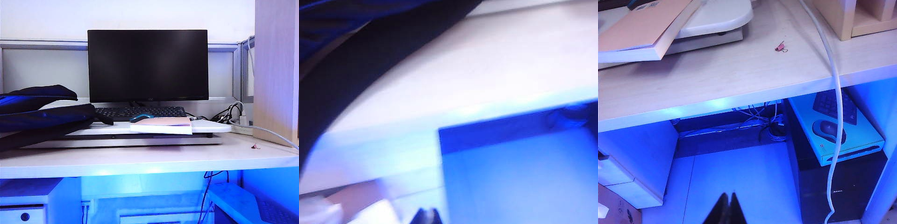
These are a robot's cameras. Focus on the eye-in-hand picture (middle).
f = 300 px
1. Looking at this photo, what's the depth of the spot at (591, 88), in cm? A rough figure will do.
That's 31 cm.
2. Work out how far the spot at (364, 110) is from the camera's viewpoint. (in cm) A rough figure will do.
About 29 cm from the camera.
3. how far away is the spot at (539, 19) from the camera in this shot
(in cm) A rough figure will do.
I'd say 39 cm.
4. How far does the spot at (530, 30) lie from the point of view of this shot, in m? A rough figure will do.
Depth: 0.38 m.
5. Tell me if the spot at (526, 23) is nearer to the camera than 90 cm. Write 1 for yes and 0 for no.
1
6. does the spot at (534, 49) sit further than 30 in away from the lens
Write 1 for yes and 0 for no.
0
